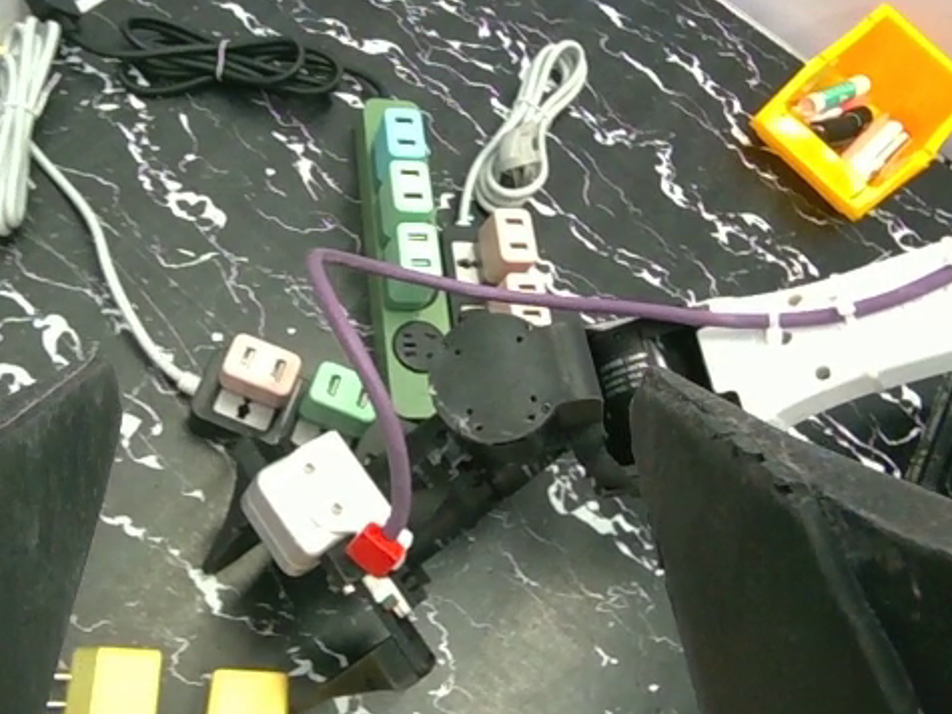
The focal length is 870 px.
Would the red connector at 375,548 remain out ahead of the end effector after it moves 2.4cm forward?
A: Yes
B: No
A
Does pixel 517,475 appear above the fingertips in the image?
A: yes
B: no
B
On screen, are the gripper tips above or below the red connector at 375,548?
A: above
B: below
A
